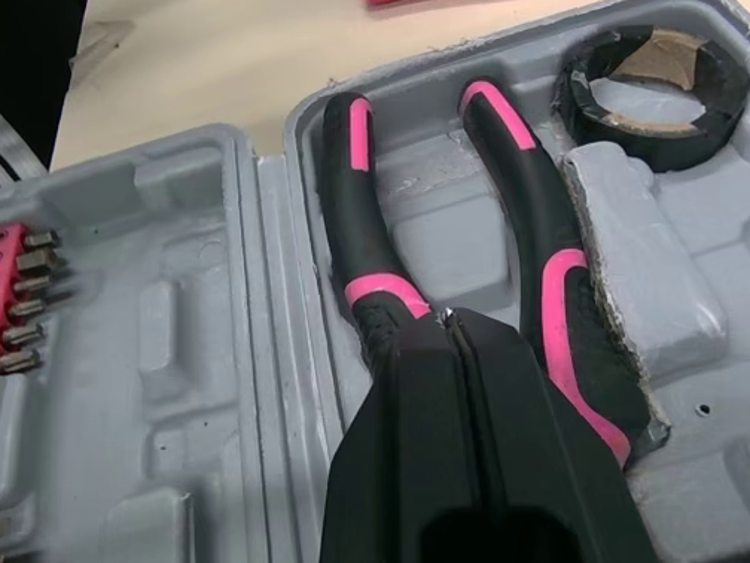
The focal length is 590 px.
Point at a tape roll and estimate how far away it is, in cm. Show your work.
Location: (676, 57)
Edges: (565, 63), (736, 125)
Span in pixels = √((736 − 565)² + (125 − 63)²) = 182 px
Real span ≈ 4.4 cm
Distance = focal length × real span / span in pixels = 590 × 4.4 / 182 = 14.3 cm
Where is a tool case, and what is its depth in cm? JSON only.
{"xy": [154, 465], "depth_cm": 12.3}
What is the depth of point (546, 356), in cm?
10.6
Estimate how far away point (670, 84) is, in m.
0.160
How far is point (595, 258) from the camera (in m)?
0.121
